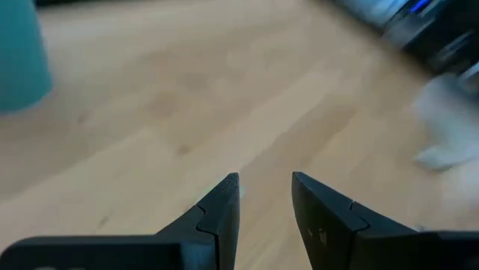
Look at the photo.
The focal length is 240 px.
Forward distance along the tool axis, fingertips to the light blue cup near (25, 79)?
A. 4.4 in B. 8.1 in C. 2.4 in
A. 4.4 in

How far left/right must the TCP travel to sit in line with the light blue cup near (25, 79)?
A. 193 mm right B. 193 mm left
B. 193 mm left

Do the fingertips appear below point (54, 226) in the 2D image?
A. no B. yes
A. no

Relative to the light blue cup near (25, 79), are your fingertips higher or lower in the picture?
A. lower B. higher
A. lower

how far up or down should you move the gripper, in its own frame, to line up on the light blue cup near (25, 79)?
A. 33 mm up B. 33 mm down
A. 33 mm up

